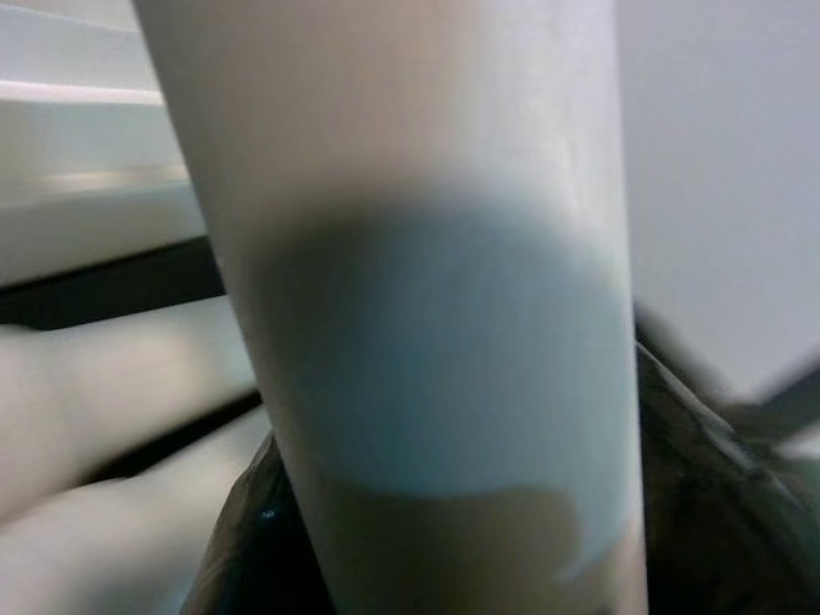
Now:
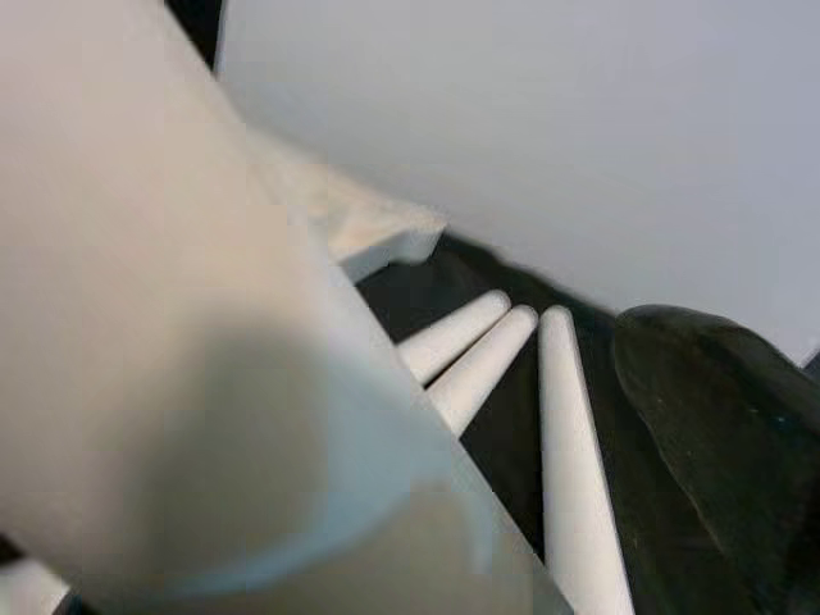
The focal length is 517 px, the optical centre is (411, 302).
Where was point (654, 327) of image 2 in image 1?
on the gripper
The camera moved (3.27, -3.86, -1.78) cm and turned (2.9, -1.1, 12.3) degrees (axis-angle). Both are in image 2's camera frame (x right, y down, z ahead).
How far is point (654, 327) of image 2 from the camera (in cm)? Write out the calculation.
In image 1: it moves with the camera, so can't triangulate
Depth by eye ≈ 8.8 cm
